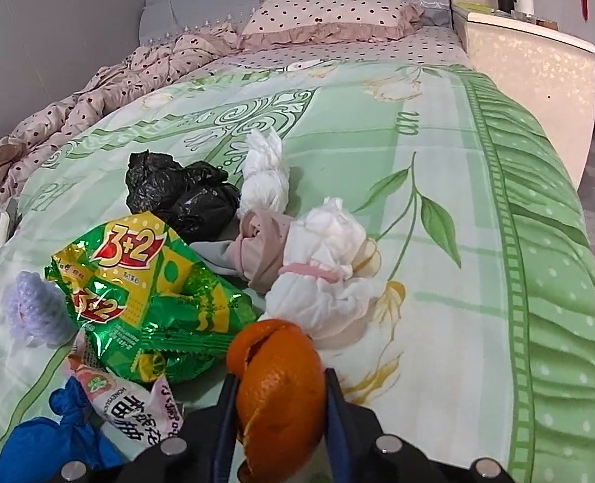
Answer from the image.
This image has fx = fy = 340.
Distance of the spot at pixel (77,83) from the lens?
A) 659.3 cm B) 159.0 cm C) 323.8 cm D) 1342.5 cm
B) 159.0 cm
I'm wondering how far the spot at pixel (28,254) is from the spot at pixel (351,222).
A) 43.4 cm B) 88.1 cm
A) 43.4 cm
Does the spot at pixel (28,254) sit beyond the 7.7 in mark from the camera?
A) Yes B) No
A) Yes
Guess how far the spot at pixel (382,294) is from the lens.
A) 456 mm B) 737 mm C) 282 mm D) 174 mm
D) 174 mm
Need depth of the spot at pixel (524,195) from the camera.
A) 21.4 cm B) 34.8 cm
A) 21.4 cm
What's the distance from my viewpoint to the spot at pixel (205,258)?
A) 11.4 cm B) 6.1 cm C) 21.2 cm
C) 21.2 cm
